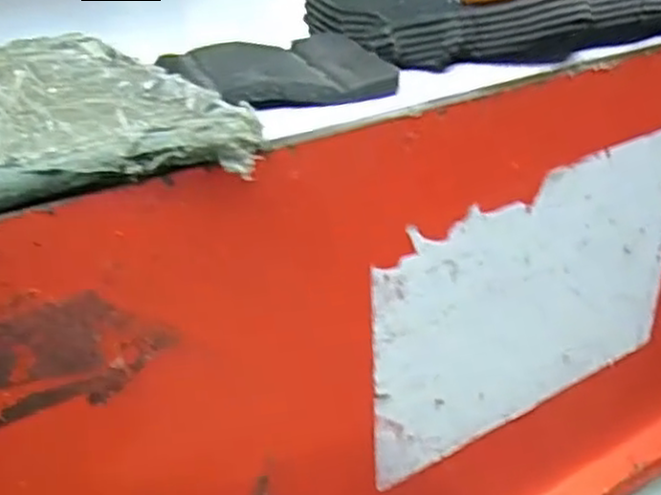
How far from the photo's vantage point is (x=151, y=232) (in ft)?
0.90

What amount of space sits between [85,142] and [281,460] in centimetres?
19.0

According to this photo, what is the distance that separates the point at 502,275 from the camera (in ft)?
1.34

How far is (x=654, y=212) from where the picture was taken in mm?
472

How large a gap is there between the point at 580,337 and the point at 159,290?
0.31 m

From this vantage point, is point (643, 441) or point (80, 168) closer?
point (80, 168)

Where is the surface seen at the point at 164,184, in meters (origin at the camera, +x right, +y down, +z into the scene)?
(-0.062, -0.023, 0.272)

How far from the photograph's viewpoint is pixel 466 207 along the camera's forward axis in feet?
1.21

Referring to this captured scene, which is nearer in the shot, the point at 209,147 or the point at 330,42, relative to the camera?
the point at 209,147

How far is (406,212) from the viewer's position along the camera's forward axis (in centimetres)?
34.6

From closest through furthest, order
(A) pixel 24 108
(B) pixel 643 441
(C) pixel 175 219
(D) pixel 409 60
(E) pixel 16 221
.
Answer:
1. (E) pixel 16 221
2. (C) pixel 175 219
3. (A) pixel 24 108
4. (D) pixel 409 60
5. (B) pixel 643 441

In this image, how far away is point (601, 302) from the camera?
1.578 ft

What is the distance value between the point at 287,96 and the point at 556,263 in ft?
0.65

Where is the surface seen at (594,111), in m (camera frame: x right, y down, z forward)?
(0.143, -0.074, 0.394)

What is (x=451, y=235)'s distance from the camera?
0.37 meters

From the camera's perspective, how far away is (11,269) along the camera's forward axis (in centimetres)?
25.3

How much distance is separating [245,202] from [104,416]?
0.10 m

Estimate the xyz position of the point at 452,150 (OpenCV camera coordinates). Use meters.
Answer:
(0.058, -0.046, 0.347)

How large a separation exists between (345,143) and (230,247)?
6.7 cm

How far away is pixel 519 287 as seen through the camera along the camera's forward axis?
42.3cm

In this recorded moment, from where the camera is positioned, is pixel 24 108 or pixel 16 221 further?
pixel 24 108

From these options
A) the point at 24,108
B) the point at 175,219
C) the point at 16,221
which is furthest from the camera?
the point at 24,108

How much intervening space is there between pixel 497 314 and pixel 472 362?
0.106ft
